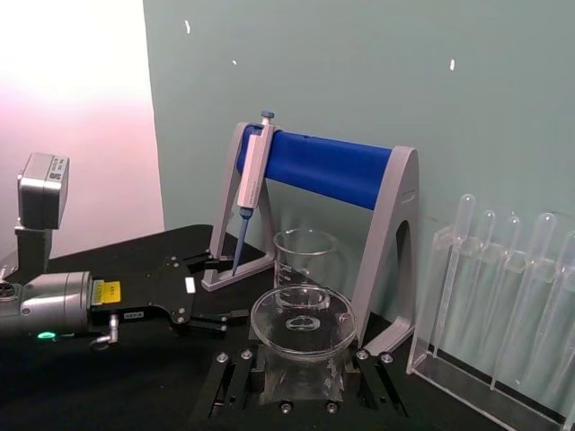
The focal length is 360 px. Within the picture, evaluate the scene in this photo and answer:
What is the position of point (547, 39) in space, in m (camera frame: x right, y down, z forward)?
(0.246, -0.166, 0.329)

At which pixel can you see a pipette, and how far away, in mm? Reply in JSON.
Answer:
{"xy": [252, 189], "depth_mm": 502}

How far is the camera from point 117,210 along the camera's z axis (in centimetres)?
102.0

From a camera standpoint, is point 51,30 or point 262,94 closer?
point 262,94

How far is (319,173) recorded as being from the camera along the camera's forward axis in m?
0.445

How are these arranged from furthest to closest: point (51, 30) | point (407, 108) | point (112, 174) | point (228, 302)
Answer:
point (112, 174), point (51, 30), point (228, 302), point (407, 108)

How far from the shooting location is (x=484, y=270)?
414 mm

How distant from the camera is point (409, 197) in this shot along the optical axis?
385mm

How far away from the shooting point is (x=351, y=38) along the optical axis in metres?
0.484

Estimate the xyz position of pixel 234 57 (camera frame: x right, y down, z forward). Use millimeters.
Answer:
(-97, -308, 682)

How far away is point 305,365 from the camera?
14.8cm

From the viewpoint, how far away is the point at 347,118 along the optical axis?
518mm

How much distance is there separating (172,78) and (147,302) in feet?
2.298

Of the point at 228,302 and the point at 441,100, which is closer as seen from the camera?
the point at 441,100

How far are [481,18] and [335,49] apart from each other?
0.197 meters

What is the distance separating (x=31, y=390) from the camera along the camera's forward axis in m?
0.389

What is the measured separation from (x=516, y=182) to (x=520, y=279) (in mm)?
108

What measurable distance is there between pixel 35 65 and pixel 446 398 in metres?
1.022
